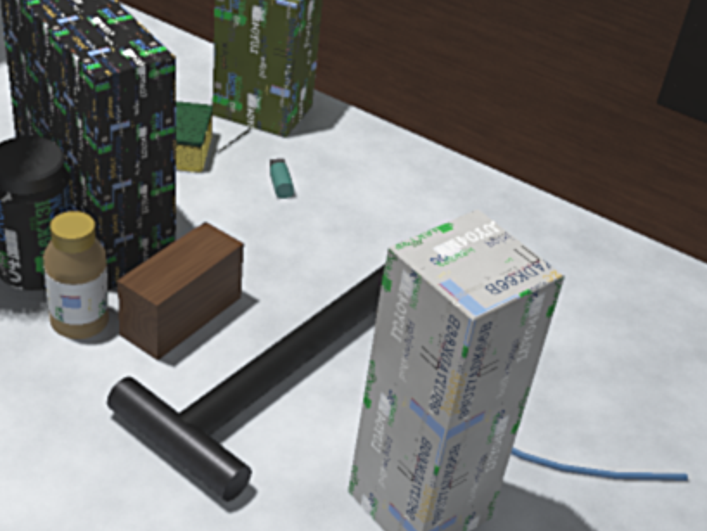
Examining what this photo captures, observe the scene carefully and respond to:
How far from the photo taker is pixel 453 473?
65.5 centimetres

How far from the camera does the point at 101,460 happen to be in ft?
2.393

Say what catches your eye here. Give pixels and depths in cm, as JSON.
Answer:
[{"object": "block", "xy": [180, 289], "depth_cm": 78.6}, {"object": "jar", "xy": [25, 206], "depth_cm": 78.7}, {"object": "box", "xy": [95, 104], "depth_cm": 74.7}, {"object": "bottle", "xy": [76, 277], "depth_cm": 77.4}]

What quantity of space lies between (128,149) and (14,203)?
0.090m

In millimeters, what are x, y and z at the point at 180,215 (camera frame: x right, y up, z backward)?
(-144, 42, -935)

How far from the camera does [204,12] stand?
247.9 cm

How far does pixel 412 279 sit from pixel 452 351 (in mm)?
43

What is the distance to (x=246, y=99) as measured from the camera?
1027 millimetres

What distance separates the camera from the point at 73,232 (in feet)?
2.508

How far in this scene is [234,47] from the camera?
3.275 ft

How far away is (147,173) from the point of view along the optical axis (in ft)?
2.655

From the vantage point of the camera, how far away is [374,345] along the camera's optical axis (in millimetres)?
647

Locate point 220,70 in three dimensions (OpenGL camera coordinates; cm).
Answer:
(-12.0, 17.7, -101.8)
